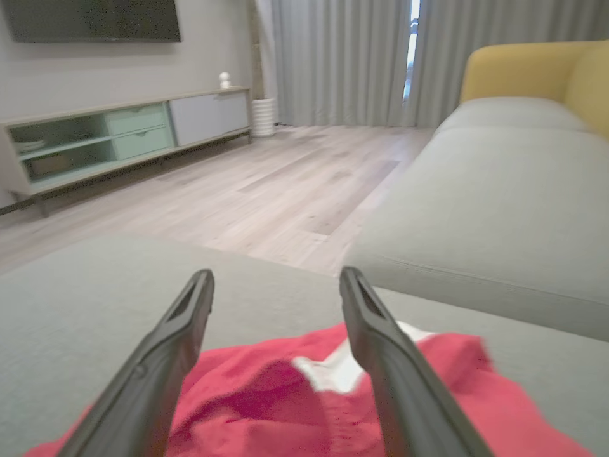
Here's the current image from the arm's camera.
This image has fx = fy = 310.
> between the spot at (x=523, y=408) and the spot at (x=332, y=143) which is further from camera
The spot at (x=332, y=143).
> Is it more than 3 metres from the camera to the spot at (x=261, y=190)?
No.
> What is the depth value of the spot at (x=495, y=284)? In m, please.
~0.43 metres.
